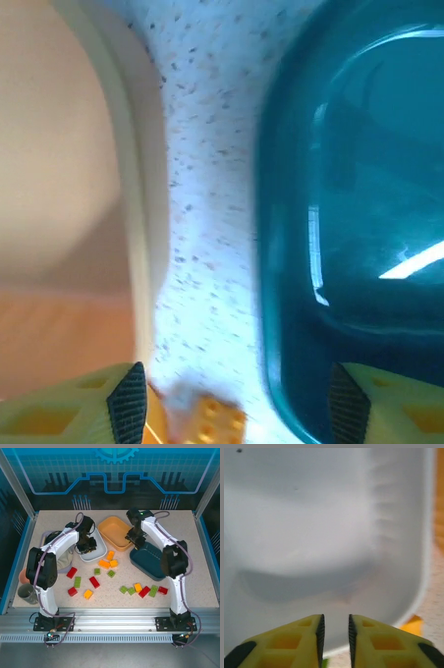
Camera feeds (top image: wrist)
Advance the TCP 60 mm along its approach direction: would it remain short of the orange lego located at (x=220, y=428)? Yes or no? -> Yes.
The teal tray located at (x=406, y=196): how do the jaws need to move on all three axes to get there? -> 71 mm right, 18 mm up, 82 mm forward.
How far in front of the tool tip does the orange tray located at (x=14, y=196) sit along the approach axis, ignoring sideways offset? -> Approx. 106 mm.
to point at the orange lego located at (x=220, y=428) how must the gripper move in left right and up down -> 8 mm left, 121 mm down.
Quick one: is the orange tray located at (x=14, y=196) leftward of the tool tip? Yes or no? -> Yes.
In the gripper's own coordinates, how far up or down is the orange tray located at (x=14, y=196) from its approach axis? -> 9 mm up.
